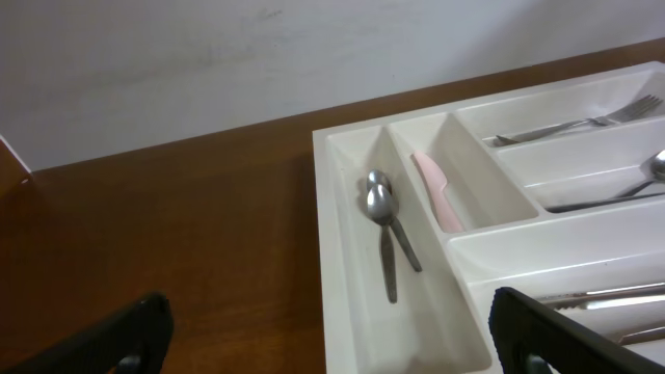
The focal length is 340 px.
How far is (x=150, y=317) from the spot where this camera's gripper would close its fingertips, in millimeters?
47

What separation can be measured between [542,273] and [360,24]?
17.53 inches

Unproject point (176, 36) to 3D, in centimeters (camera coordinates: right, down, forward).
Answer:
(-24.9, -23.9, 52.8)

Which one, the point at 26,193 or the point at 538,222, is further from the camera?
the point at 26,193

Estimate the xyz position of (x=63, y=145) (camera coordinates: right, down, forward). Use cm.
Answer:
(-49.6, -7.7, 61.3)

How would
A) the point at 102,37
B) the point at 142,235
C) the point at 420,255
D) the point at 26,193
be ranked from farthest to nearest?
the point at 26,193, the point at 102,37, the point at 142,235, the point at 420,255

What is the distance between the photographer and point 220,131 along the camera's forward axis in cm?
62.2

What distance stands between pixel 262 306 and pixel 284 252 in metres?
0.063

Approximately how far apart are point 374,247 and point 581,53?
1.858ft

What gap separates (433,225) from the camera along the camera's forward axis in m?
0.266

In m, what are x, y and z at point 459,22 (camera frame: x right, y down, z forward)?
(0.206, -0.272, 0.549)

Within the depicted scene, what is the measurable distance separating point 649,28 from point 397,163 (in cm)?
58.0

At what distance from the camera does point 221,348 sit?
271 mm

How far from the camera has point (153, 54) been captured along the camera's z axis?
54.0cm

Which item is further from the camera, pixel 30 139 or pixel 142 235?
pixel 30 139

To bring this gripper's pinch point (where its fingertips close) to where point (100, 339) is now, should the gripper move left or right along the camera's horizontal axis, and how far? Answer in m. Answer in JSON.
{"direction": "left", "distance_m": 0.046}

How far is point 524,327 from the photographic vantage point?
8.0 cm

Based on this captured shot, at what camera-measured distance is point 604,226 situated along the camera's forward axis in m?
0.252

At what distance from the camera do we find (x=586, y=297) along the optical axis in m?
0.246

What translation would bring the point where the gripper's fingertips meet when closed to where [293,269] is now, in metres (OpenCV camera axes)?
(-0.038, 0.045, 0.229)

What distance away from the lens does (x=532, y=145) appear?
0.331m

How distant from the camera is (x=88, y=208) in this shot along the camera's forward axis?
19.25 inches

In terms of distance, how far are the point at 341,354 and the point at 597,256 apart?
222mm

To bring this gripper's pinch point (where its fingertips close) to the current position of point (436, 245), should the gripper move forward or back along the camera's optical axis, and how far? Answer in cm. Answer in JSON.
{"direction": "forward", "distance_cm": 16.2}

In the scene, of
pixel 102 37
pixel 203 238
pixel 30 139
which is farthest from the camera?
pixel 30 139

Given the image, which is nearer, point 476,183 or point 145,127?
point 476,183

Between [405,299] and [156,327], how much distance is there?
222 mm
